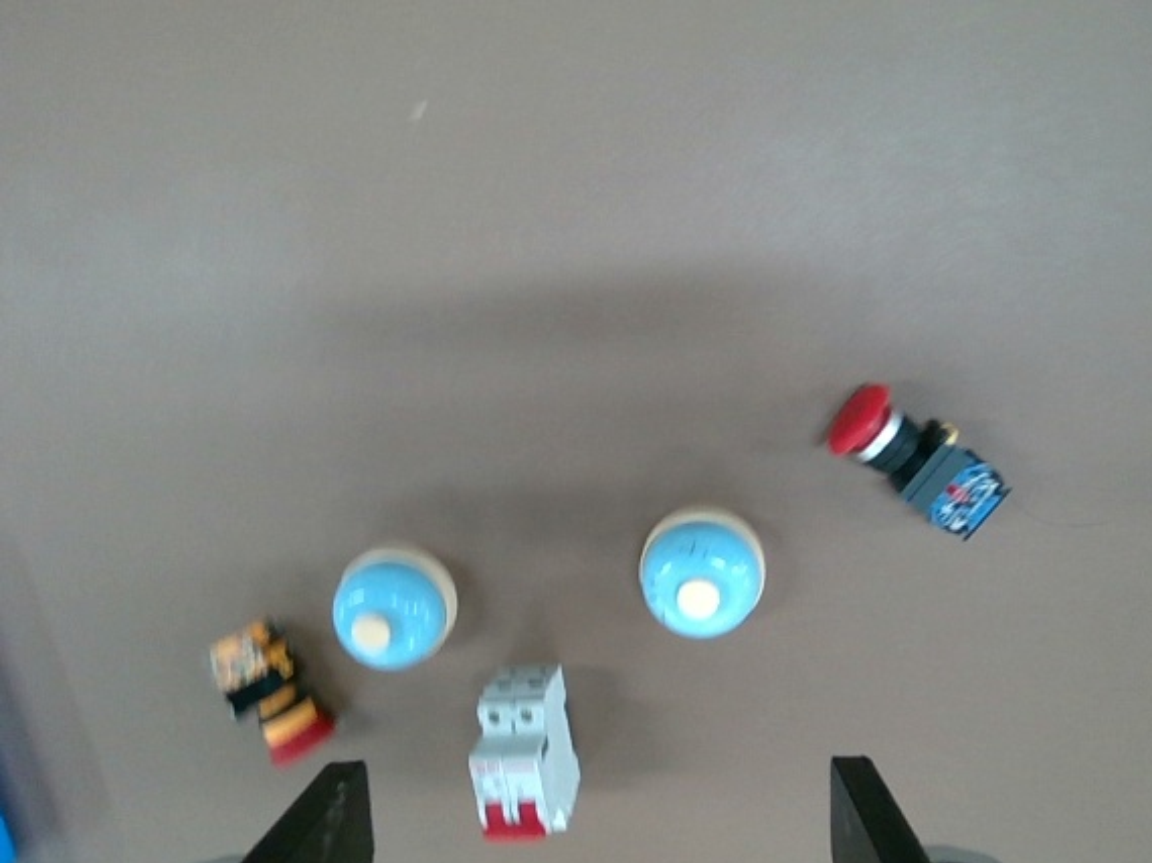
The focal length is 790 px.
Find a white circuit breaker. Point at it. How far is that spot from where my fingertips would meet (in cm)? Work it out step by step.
Where the fingertips would meet: at (599, 773), depth ≈ 16.4 cm
White circuit breaker: at (522, 762), depth ≈ 38.3 cm
Ahead = object depth - fingertip depth = 38.3 - 16.4 = 21.9 cm
Right of the fingertips ≈ -5.2 cm
Down from the fingertips ≈ 7.5 cm
Distance = √(ahead² + right² + down²) = √(21.9² + (-5.2)² + 7.5²) = 23.7 cm
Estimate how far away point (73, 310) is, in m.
0.410
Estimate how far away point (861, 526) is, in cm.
39.4
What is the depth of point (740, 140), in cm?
35.0
